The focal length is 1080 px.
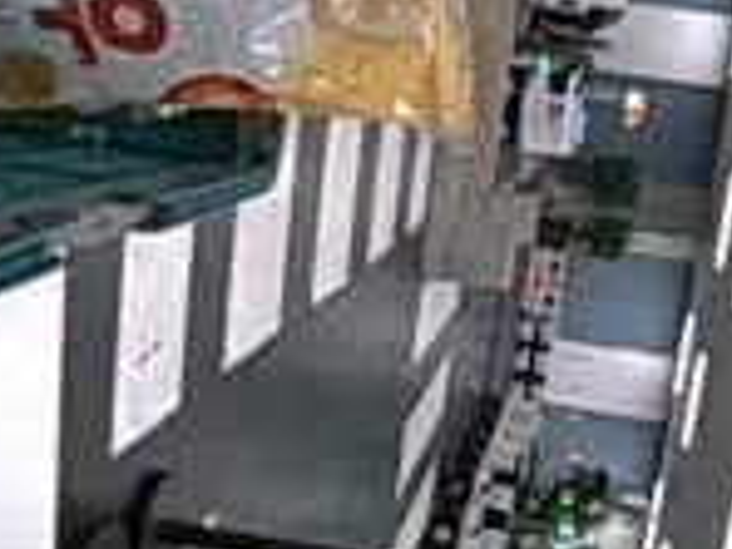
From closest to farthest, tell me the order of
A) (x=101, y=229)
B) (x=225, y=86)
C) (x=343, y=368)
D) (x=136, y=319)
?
(x=101, y=229) < (x=225, y=86) < (x=136, y=319) < (x=343, y=368)

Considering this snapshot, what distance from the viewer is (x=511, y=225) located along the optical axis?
7.402 metres

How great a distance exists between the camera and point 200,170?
44.6cm

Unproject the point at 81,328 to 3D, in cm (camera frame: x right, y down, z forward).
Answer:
(-59.9, 11.8, 238.8)

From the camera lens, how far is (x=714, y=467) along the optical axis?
9992mm

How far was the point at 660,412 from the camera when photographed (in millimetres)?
13109

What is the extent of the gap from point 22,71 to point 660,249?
13.143m

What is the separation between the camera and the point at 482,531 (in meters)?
9.596

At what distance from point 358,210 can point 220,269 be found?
162.9 cm

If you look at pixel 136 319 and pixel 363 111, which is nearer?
pixel 363 111

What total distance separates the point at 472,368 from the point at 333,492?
5.451 m

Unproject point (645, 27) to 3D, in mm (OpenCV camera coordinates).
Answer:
(3473, -3063, 13005)

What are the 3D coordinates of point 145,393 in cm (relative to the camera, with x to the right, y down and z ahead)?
(-54.3, 30.1, 278.4)

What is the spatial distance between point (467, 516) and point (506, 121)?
11.461 ft

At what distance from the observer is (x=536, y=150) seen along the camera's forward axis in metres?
9.419

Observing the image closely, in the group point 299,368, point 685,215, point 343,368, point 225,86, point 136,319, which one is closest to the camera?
point 225,86

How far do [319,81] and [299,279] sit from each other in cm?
362.0

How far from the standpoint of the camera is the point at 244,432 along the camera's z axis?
3650mm

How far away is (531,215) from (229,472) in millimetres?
5043

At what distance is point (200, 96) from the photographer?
1.365 feet

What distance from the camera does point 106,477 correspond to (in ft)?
8.613

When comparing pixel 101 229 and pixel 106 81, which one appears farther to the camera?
pixel 106 81

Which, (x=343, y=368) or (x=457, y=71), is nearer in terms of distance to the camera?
(x=457, y=71)
